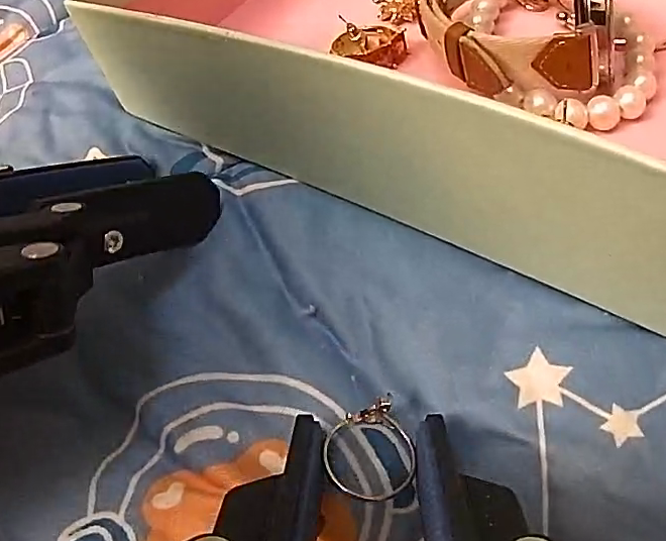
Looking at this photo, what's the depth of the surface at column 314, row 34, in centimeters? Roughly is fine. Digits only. 21
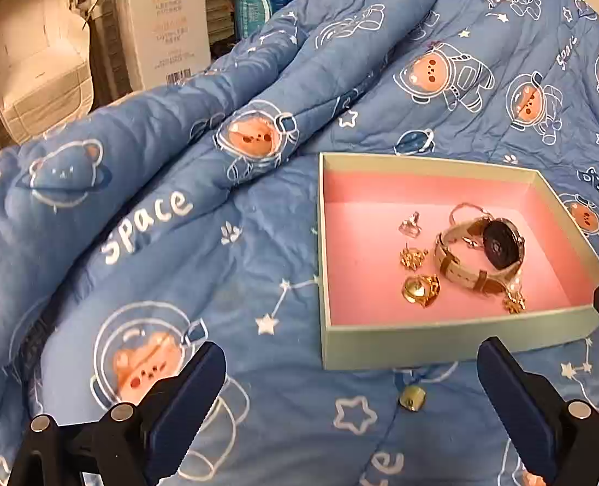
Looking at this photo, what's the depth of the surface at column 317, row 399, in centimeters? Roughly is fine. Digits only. 16
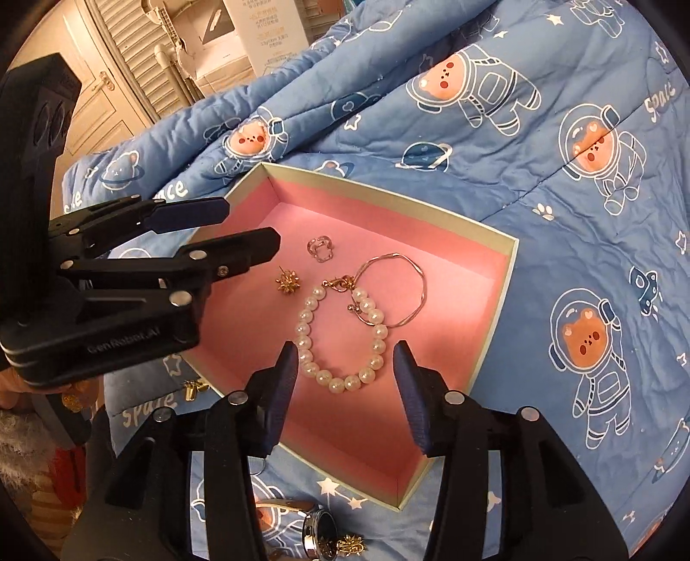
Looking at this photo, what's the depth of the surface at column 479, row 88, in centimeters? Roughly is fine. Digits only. 15
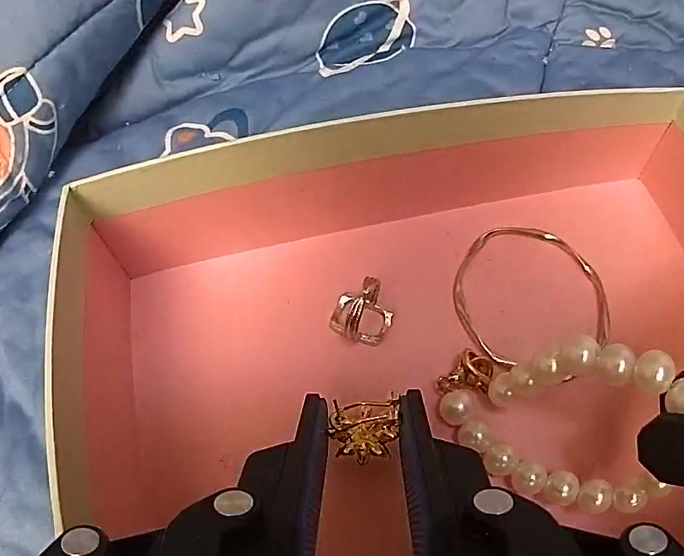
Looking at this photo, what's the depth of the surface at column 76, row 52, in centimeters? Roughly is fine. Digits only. 15
